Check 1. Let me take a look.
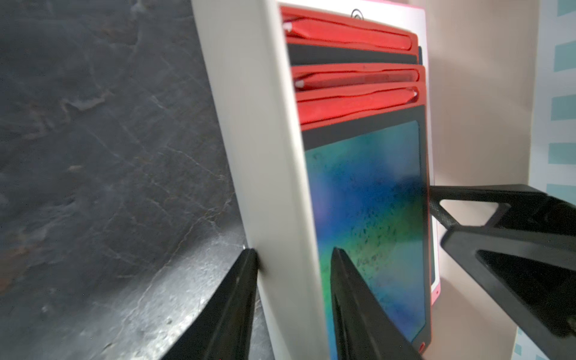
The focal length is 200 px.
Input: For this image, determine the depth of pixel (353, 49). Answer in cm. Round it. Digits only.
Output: 11
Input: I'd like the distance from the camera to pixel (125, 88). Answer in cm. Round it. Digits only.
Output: 9
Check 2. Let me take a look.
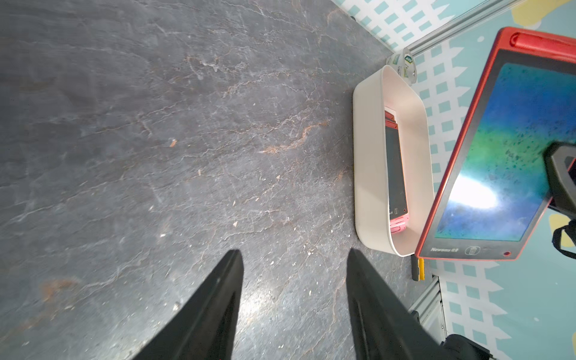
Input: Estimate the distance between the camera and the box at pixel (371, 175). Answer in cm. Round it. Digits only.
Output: 39
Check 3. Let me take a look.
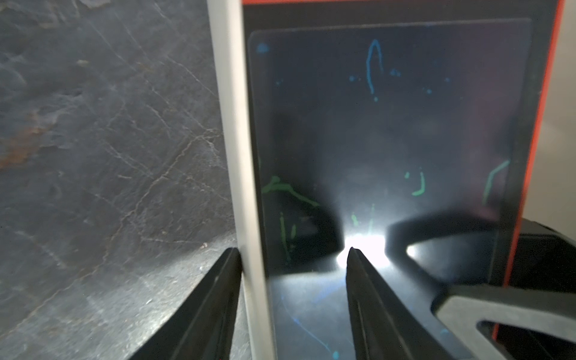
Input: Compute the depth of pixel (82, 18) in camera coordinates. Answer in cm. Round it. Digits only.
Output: 9
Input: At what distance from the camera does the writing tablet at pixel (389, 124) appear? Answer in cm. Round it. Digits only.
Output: 9
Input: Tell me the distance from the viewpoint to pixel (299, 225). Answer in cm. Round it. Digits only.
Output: 10
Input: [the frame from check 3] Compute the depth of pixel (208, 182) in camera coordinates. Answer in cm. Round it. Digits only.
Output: 11
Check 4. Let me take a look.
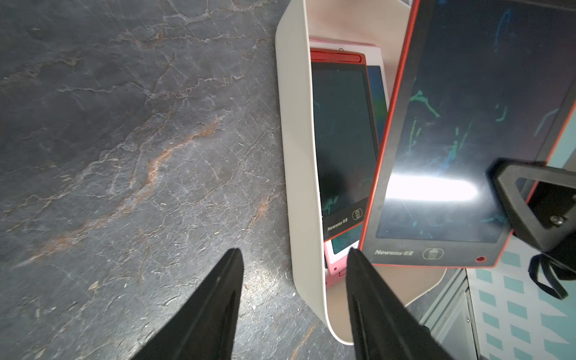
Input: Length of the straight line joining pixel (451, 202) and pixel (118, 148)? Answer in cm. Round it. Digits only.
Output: 29
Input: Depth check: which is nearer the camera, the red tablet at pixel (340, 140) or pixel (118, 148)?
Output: pixel (118, 148)
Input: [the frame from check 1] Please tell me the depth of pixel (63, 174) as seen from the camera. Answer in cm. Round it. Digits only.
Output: 8
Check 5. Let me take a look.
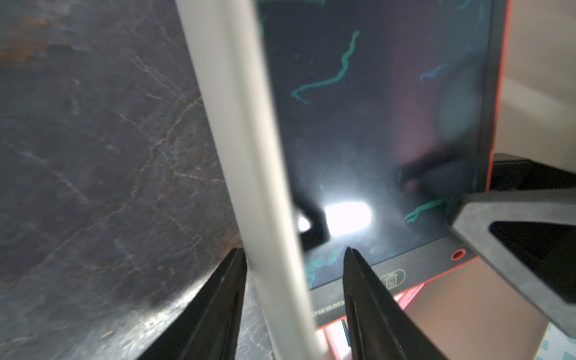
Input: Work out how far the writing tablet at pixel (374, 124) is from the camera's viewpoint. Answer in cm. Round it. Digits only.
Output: 9
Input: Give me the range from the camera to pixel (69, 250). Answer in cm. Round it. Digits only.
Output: 7
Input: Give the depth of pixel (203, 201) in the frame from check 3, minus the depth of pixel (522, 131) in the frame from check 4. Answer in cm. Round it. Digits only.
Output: -5
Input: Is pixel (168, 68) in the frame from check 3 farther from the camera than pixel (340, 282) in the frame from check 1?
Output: yes
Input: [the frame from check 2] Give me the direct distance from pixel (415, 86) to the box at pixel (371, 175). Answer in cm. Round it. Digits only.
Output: 54
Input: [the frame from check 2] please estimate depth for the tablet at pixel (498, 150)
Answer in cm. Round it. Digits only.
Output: 21
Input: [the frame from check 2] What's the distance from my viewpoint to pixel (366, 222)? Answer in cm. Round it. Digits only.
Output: 38
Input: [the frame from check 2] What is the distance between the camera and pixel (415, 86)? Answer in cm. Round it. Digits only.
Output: 72
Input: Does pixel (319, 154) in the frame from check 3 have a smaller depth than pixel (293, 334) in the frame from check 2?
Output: yes
